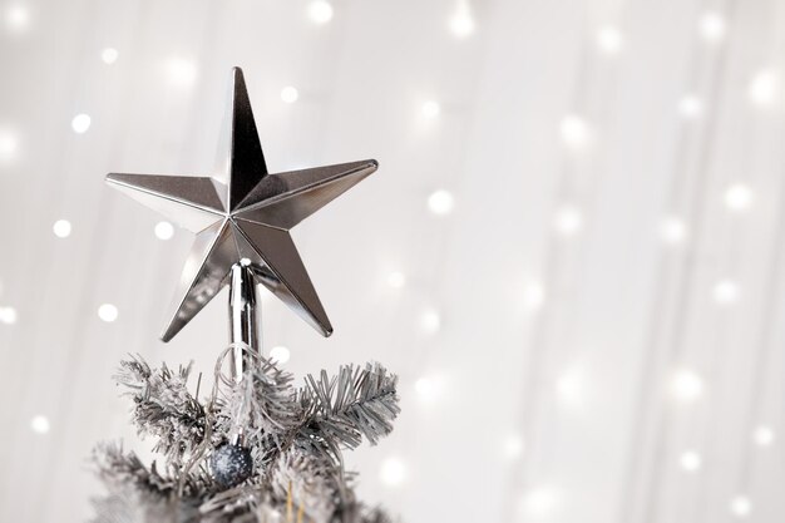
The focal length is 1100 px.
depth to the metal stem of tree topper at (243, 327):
22.8 inches
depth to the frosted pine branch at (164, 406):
22.1 inches
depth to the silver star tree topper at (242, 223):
23.4 inches
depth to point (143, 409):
22.1 inches
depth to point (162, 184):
24.1 inches
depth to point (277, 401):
21.3 inches
